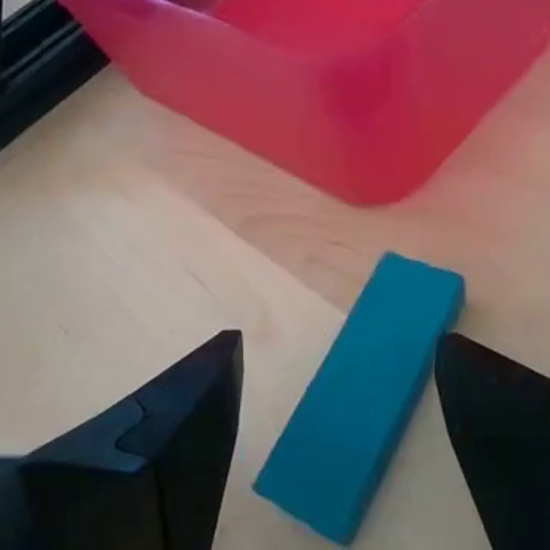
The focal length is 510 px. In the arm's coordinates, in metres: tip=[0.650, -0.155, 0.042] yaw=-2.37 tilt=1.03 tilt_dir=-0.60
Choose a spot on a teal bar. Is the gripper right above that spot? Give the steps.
Teal bar: at (361, 395)
Going straight down, the gripper lands at: (365, 397)
Gap right in the image ≈ -0.001 m
Gap up in the image ≈ 0.001 m
Image right, in the arm's axes = (cos(yaw), sin(yaw)) = (cos(-2.37), sin(-2.37)) = (-0.717, -0.697)
Image up, in the arm's axes = (-sin(yaw), cos(yaw)) = (0.697, -0.717)
Move = gap right × image right + gap up × image up = -0.001 × (-0.717, -0.697) + 0.001 × (0.697, -0.717) = (0.001, 0.000) m
New position = tip + move = (0.650, -0.155) + (0.001, 0.000) = (0.651, -0.155) m
Length of the move = √(0.001² + 0.000²) = 0.001 m
Lined up (within 0.02 m)? 0.001 < 0.02, so yes
